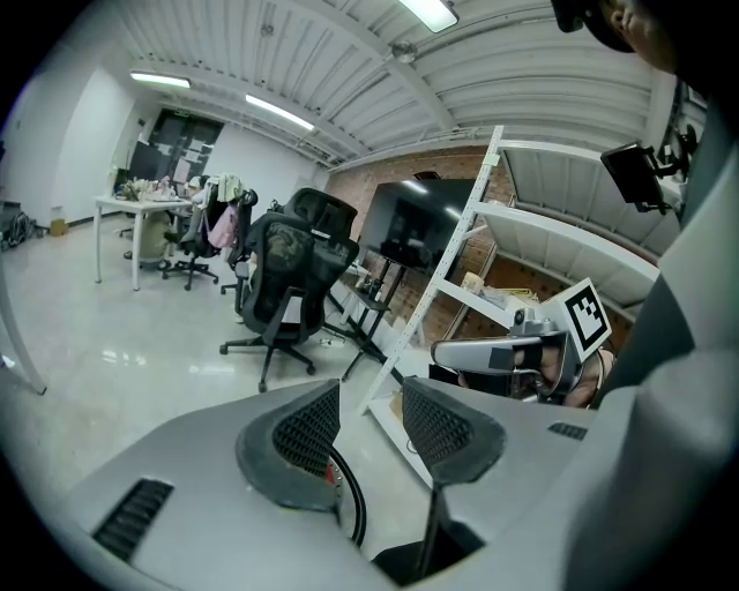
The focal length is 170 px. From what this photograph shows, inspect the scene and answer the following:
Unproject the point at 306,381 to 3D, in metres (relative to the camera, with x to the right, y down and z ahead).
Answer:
(-0.476, 0.640, 1.164)

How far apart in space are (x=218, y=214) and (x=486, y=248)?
2512 millimetres

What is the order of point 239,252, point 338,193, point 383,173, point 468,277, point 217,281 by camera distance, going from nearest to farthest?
point 468,277 < point 239,252 < point 217,281 < point 383,173 < point 338,193

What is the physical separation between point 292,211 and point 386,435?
4.707 ft

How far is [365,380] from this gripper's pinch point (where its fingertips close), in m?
1.52

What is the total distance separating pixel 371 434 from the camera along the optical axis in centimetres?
96.3

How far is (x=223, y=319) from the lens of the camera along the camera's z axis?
128.7 centimetres

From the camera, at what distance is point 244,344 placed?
1.05 meters

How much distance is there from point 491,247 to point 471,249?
16.8 centimetres

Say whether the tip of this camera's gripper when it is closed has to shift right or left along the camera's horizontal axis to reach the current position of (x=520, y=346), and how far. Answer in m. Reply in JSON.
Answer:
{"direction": "right", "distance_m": 0.132}

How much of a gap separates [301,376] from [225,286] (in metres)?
1.35

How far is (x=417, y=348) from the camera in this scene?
102.6 cm

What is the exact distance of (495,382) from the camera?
0.15 m

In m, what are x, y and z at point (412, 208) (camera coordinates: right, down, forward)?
(0.335, -0.701, 1.308)

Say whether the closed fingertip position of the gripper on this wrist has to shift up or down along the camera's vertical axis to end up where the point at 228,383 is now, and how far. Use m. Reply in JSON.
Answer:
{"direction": "down", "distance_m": 0.497}

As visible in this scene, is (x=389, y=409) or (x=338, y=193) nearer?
(x=389, y=409)

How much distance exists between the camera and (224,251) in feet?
7.92

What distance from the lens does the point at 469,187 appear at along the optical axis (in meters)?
0.93

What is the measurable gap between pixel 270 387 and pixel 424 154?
2945 millimetres

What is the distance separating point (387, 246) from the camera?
1.49 metres

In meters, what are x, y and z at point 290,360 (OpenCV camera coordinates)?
(-0.648, 0.530, 1.278)

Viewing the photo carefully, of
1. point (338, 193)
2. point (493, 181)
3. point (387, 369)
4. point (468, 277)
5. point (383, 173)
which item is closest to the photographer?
point (468, 277)

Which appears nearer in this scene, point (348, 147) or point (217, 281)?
point (217, 281)

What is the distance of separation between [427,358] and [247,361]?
122.3cm

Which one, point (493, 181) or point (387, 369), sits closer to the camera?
point (387, 369)

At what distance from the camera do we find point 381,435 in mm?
979

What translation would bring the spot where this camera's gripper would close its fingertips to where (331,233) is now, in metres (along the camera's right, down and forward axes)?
(-0.194, -0.343, 0.681)
